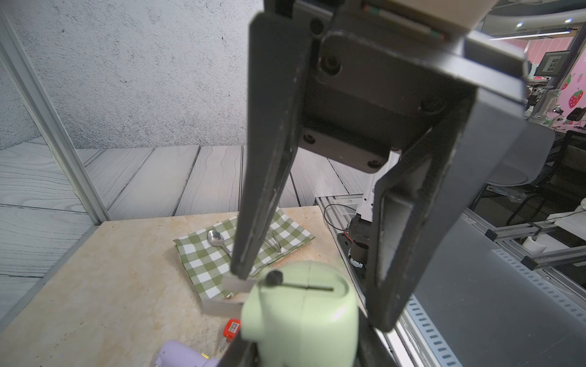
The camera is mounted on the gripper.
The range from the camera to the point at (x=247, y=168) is 6.9 centimetres.
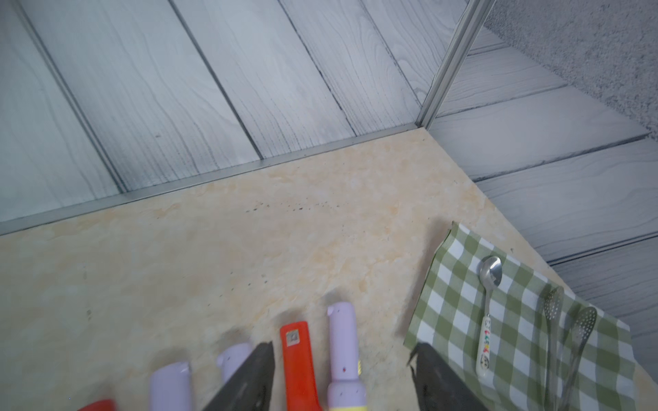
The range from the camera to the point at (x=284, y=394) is 27.5 centimetres.
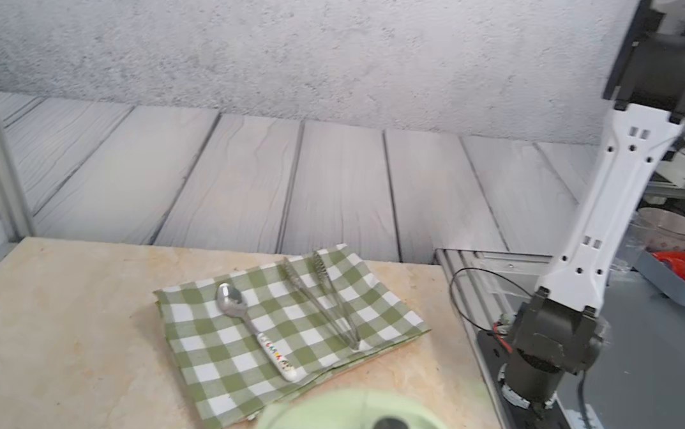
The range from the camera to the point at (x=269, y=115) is 68.3 centimetres.
